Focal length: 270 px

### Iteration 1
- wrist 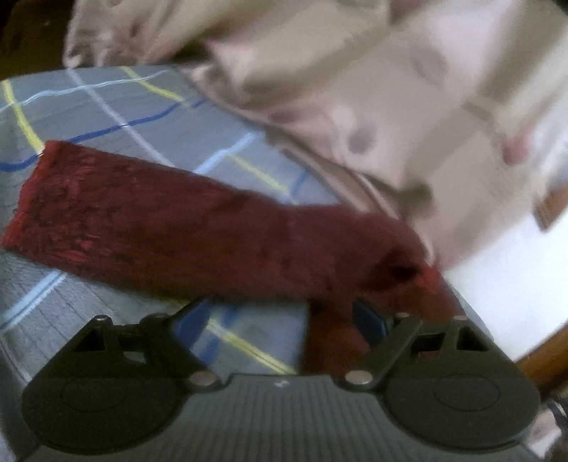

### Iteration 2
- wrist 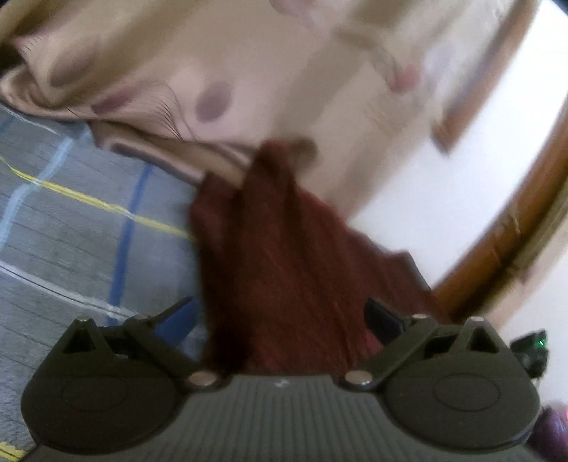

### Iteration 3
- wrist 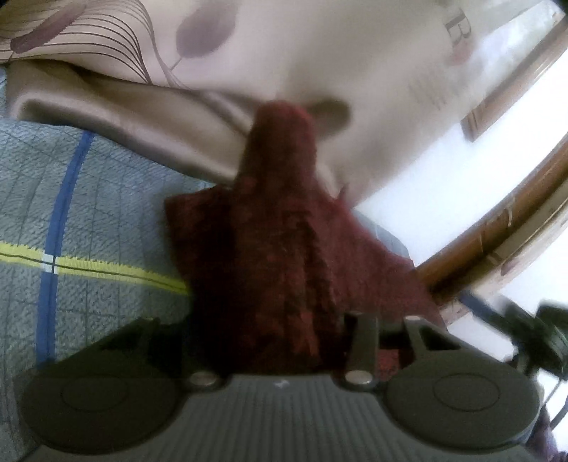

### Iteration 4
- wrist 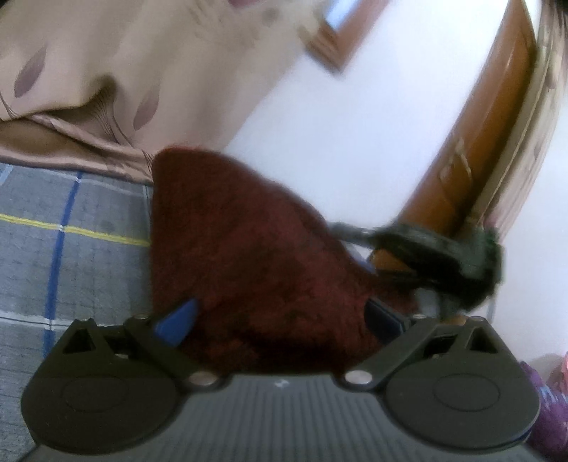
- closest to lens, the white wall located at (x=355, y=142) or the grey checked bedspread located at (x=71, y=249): The grey checked bedspread.
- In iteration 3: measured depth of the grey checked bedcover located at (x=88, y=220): 5 inches.
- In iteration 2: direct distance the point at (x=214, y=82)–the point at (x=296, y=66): 5 inches.
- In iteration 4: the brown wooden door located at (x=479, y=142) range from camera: 32 inches.
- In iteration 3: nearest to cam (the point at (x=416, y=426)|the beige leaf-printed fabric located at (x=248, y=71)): The point at (x=416, y=426).
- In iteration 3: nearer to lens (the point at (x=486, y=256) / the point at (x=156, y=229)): The point at (x=156, y=229).
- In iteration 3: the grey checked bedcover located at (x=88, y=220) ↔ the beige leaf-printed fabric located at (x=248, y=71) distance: 8 inches.
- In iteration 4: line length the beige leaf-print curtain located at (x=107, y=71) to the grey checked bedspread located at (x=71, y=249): 9 inches.
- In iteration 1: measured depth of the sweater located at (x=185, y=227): 7 inches.
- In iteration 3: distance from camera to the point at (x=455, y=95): 13 inches.
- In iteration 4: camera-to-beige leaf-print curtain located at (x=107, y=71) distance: 9 inches.
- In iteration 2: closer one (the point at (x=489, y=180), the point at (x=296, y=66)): The point at (x=296, y=66).
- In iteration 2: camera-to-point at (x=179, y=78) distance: 13 inches.
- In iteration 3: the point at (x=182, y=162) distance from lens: 8 inches.
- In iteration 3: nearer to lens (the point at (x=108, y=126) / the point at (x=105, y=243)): The point at (x=105, y=243).
